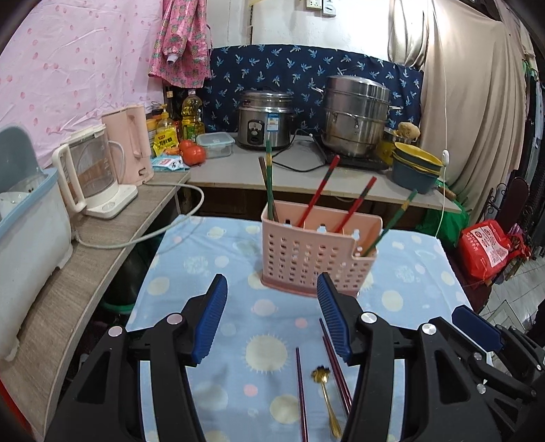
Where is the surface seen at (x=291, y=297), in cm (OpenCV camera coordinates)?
(3.4, 13.6, 36.4)

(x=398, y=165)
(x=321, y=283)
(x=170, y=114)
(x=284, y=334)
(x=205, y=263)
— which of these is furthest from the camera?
(x=170, y=114)

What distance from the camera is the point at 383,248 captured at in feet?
1.551

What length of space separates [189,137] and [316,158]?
0.586 metres

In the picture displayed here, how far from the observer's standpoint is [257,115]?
2.605ft

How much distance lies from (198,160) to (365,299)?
69.5 centimetres

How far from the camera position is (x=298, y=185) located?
656mm

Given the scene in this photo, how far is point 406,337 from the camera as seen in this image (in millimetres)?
67

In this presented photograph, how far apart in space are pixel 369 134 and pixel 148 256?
929 millimetres

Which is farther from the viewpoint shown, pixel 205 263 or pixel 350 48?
pixel 350 48

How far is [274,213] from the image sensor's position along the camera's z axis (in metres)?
0.345

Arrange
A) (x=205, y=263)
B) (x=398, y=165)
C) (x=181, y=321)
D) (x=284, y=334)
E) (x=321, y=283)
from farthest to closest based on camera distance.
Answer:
(x=398, y=165) > (x=205, y=263) > (x=284, y=334) > (x=321, y=283) > (x=181, y=321)

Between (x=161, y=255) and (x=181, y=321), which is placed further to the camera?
(x=161, y=255)

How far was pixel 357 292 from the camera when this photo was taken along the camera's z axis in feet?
1.187

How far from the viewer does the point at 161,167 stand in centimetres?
64.6

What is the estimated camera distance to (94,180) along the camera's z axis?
0.388 meters

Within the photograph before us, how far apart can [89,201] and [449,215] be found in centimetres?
135.1

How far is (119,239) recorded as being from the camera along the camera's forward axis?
36.5 cm

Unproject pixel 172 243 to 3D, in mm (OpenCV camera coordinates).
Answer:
(-230, 52, 455)

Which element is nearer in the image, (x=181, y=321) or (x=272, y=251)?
(x=181, y=321)

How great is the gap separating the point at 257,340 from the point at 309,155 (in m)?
0.805

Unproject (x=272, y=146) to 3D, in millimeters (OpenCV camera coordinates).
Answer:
(2, -323, 883)

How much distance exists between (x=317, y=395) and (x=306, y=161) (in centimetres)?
79.0
